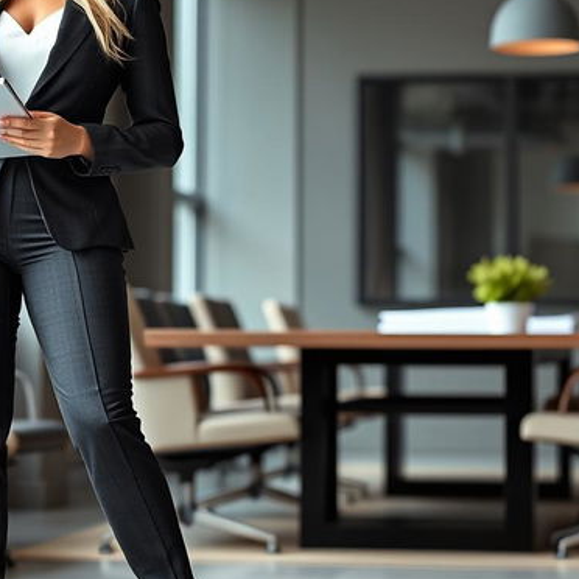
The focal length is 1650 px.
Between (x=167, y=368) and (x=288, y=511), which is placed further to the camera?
(x=288, y=511)

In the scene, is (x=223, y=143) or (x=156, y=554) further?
(x=223, y=143)

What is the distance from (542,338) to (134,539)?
2760 millimetres

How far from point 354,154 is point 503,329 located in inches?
210

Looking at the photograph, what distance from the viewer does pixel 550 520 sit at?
647 centimetres

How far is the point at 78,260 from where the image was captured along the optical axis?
8.65 ft

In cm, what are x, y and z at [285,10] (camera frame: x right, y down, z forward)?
(-3, -189, 1112)

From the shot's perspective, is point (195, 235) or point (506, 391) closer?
point (506, 391)

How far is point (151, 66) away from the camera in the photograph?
2728 mm

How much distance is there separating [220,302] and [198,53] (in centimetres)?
366

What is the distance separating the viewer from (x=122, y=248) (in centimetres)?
272

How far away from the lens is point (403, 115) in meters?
10.9

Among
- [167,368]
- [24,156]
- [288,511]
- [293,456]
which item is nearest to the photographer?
[24,156]

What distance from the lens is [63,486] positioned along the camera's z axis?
23.0 feet

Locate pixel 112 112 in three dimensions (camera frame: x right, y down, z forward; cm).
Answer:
(-93, -93, 860)

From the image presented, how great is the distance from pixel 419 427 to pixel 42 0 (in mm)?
8298

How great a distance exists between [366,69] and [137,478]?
855 cm

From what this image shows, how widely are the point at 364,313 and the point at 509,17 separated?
12.2ft

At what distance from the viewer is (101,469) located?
2651 mm

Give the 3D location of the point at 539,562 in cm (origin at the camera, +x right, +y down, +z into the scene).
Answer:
(78, 85, 522)

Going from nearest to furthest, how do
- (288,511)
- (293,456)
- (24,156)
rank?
1. (24,156)
2. (288,511)
3. (293,456)

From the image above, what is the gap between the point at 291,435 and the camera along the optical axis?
221 inches

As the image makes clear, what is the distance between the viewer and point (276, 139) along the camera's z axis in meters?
11.1
